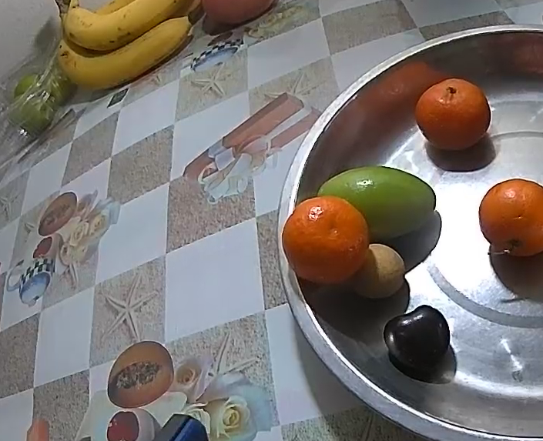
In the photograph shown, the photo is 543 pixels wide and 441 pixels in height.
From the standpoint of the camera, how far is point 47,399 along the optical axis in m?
0.291

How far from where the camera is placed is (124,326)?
287 millimetres

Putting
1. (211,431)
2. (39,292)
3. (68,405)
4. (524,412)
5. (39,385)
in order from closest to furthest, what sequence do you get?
(524,412) → (211,431) → (68,405) → (39,385) → (39,292)

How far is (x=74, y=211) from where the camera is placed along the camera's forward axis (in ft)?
1.265

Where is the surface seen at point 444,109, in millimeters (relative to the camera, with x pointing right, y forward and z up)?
(84, 224, 58)

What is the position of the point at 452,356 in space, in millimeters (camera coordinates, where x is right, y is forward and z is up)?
(77, 186, -59)

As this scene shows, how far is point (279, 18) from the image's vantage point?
40.1cm

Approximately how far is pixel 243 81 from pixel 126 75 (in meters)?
0.158

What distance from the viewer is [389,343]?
186 mm

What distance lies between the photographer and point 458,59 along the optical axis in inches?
9.89

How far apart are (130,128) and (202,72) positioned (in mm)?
78

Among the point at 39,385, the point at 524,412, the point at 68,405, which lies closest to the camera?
the point at 524,412

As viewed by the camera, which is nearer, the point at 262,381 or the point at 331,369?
the point at 331,369

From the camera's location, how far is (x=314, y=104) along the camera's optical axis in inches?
12.31

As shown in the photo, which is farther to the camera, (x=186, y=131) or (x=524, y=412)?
(x=186, y=131)

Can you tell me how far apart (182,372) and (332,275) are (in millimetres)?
110

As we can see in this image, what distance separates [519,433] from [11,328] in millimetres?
380

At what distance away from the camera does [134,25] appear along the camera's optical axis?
42.9 cm

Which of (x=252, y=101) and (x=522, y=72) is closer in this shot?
(x=522, y=72)

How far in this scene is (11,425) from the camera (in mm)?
297

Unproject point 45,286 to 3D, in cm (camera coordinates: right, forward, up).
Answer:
(-18.9, 35.4, -4.6)

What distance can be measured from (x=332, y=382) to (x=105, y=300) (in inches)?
6.98

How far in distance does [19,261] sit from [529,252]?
1.335 ft
